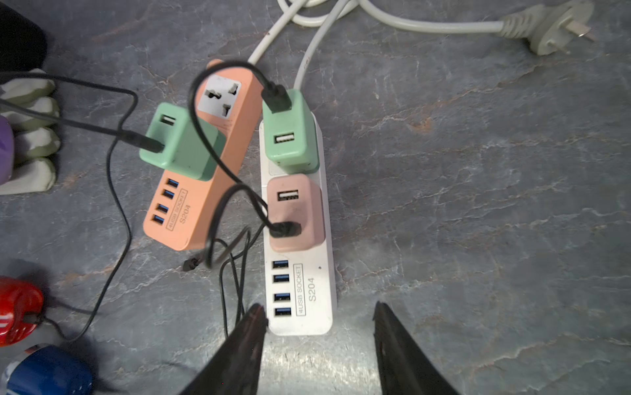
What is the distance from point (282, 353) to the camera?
0.184 meters

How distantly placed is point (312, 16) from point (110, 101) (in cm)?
24.8

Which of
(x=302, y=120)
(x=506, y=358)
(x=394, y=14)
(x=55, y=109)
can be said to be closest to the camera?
(x=302, y=120)

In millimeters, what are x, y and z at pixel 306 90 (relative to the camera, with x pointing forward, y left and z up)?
(216, 10, 92)

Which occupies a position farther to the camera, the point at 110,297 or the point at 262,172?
the point at 110,297

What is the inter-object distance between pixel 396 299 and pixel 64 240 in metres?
0.347

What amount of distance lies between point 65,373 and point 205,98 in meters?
0.258

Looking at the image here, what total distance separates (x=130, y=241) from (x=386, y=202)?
0.841ft

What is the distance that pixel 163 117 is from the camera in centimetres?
14.9

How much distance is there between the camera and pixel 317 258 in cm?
16.0

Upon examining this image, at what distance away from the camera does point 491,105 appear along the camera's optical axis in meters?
0.185

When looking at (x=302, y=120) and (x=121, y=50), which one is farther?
(x=121, y=50)

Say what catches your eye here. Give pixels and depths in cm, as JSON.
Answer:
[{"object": "white strip", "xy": [317, 284], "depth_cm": 15.7}, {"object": "orange strip", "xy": [205, 211], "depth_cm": 18.8}, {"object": "loose plug", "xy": [191, 263], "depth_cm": 20.0}]

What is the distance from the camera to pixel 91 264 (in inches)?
9.07

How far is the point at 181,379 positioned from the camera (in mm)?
197

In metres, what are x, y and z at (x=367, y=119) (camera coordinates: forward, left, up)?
(0.202, -0.046, 0.062)

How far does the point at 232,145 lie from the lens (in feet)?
0.637

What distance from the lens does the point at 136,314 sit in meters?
0.214
